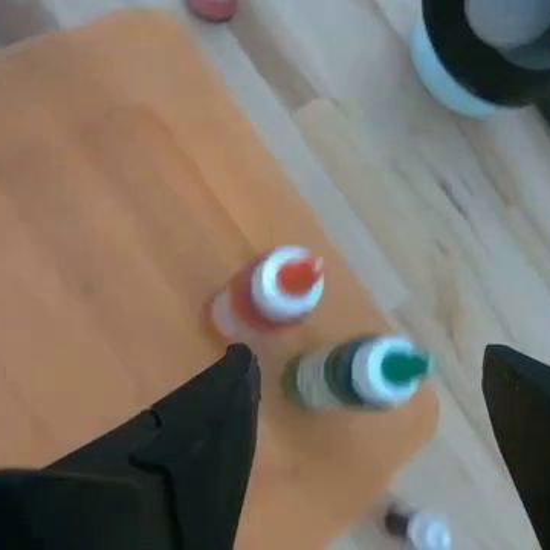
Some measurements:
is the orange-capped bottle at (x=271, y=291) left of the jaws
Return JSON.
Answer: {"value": true}
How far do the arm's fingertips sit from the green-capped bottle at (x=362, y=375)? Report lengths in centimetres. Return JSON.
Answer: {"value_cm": 10.6}
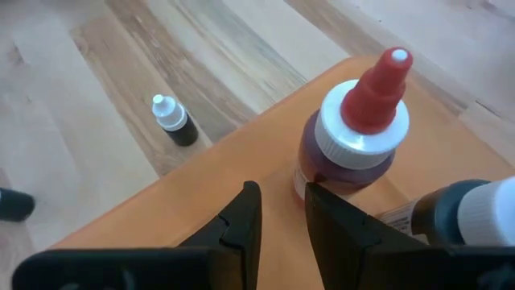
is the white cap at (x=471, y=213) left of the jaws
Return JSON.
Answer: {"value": false}
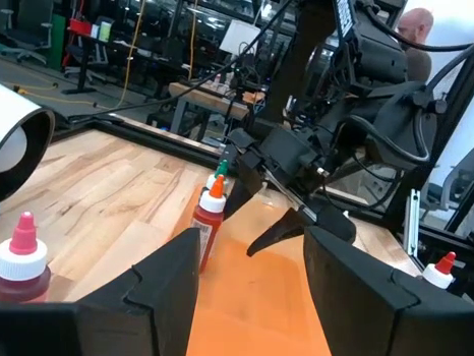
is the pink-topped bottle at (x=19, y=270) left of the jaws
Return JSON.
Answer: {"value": true}
